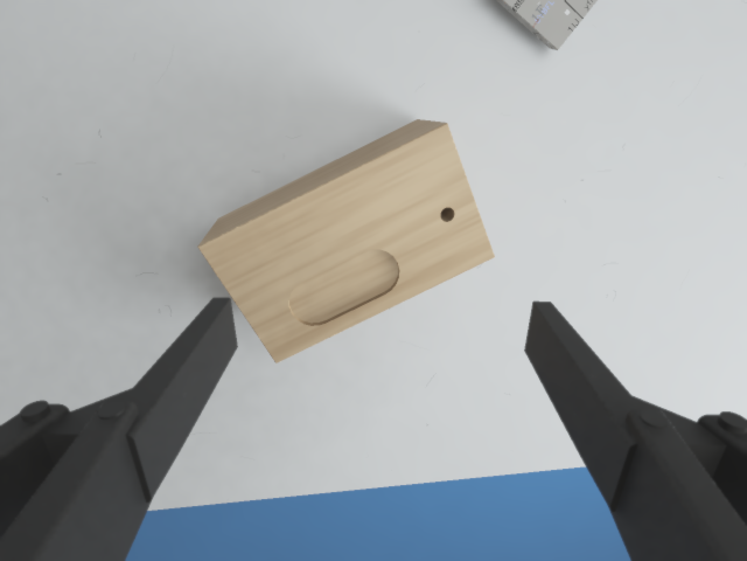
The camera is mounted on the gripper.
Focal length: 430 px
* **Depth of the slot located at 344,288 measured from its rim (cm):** 0.4
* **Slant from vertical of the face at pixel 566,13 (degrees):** 77
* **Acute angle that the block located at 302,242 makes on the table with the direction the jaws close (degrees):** 25
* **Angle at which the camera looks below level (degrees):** 66
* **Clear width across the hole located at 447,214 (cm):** 0.8
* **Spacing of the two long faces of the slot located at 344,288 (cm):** 3.0
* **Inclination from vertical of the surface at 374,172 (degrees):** 90
